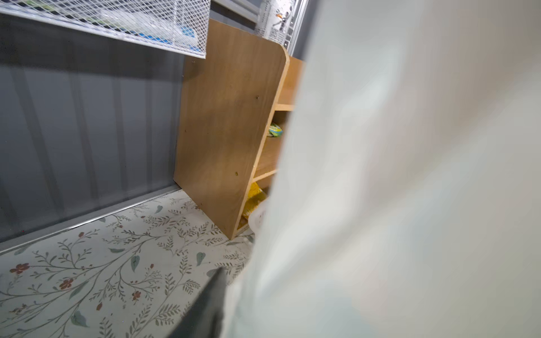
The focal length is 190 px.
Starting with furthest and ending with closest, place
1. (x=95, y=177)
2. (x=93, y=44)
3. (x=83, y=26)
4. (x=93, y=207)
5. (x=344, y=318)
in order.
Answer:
(x=93, y=207) > (x=95, y=177) > (x=93, y=44) > (x=83, y=26) > (x=344, y=318)

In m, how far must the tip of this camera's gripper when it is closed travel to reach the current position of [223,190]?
0.367

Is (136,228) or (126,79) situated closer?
(126,79)

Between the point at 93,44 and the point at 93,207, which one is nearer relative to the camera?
the point at 93,44

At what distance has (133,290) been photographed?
0.330 meters

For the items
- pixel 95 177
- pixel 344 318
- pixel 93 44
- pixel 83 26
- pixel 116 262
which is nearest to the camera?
pixel 344 318

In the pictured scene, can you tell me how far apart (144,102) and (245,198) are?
11.45 inches

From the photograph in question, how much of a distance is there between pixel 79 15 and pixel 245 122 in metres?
0.237

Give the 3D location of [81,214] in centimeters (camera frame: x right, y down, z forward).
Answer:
(-42.3, 9.3, 42.3)

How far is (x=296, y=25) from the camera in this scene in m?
0.605

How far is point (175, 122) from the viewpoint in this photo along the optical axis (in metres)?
0.488

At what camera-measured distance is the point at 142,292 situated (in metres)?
0.332

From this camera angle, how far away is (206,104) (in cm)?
41.6

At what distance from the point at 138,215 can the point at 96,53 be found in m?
0.312

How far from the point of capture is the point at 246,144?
373mm

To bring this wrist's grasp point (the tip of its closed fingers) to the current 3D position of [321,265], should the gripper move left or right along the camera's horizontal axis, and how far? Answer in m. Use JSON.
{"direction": "right", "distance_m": 0.026}

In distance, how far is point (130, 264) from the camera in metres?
0.361

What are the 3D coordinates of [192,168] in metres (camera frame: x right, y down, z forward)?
(-0.205, -0.003, 0.499)

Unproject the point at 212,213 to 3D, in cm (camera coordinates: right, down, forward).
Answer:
(-15.1, 10.6, 49.0)

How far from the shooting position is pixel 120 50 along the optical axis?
337 millimetres

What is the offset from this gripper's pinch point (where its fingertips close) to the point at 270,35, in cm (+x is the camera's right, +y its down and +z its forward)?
(0.0, -26.5, 23.0)

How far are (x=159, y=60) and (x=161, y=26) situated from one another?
139 mm

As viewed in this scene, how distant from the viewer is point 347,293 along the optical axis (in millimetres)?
89

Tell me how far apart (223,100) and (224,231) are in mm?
292

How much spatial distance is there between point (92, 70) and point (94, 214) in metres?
0.282

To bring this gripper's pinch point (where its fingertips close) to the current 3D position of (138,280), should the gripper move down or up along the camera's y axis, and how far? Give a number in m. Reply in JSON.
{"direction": "down", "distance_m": 0.137}

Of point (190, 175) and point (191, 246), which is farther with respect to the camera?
point (190, 175)
